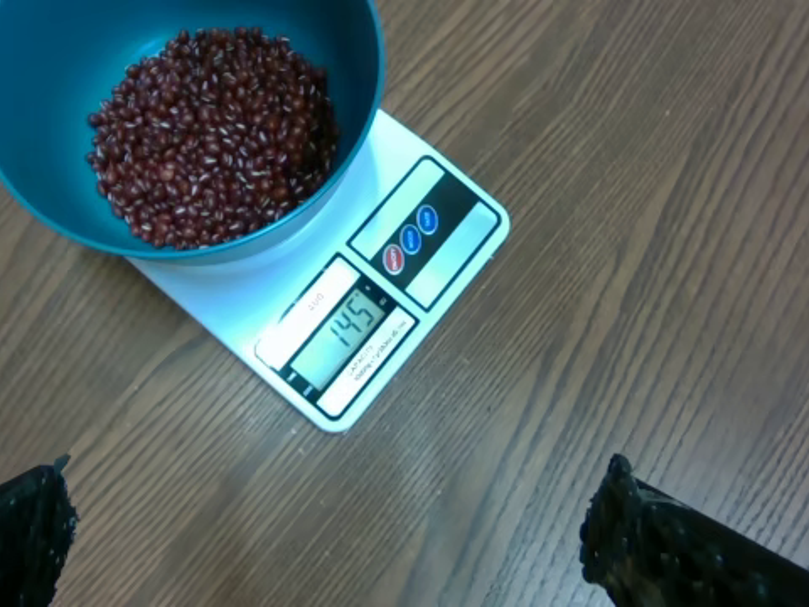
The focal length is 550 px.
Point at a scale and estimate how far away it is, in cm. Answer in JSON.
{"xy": [324, 309], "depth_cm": 28.0}
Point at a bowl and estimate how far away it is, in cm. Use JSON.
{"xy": [58, 44], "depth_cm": 25.5}
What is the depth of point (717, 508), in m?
0.274
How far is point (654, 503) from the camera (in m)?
0.081
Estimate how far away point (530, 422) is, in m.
0.284
